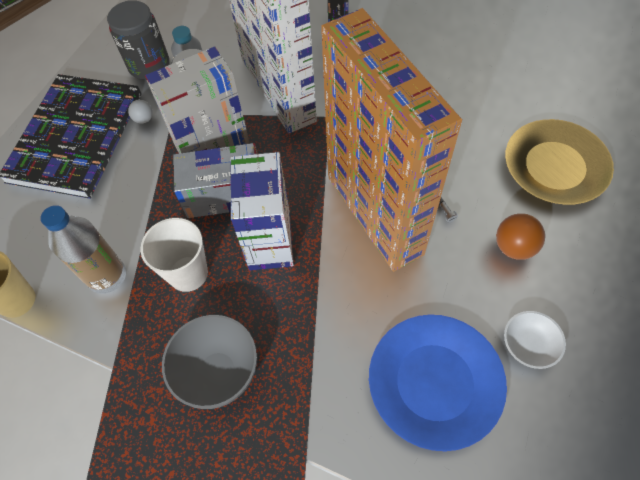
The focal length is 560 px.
farther from viewpoint the bottle near (83,250) vs the plate near (559,161):
the plate
measured depth of the spot at (250,172):
73.0 cm
camera-to-spot at (279,68) distance:
81.8 cm
